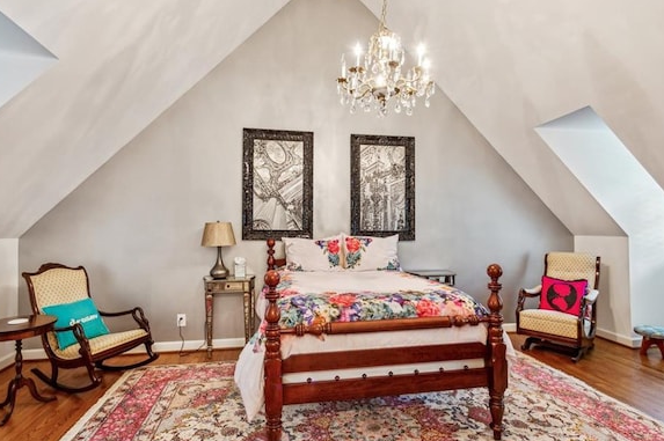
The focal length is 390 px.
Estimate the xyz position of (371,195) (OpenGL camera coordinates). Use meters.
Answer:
(0.45, 0.29, -4.45)

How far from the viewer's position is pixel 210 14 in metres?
3.29

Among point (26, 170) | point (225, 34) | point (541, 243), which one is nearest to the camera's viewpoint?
point (26, 170)

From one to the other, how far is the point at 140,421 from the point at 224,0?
3.28 m

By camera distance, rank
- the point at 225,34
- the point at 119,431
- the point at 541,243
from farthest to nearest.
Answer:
the point at 541,243 > the point at 225,34 > the point at 119,431

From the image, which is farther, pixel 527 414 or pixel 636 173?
pixel 636 173

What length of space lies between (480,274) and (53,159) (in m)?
4.43

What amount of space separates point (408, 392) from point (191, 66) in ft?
11.2

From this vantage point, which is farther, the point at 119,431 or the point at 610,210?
the point at 610,210

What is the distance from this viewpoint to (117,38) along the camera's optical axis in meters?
2.53

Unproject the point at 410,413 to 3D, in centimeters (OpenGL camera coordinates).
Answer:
(54, -131, -265)

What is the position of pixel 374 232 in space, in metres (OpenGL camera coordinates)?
(0.49, -0.13, -4.45)

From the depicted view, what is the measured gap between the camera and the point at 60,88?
244 cm

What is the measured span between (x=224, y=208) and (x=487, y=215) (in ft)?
10.1

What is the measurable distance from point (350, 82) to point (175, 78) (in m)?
1.74

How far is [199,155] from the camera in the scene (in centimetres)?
413

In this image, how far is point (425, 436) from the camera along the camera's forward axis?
7.74 ft

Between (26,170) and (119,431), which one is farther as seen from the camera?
(26,170)

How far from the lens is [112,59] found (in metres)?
2.68

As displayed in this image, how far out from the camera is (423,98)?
15.1 ft

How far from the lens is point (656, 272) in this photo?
13.8 feet

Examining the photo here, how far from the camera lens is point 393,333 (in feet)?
7.64

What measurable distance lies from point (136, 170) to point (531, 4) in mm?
3844
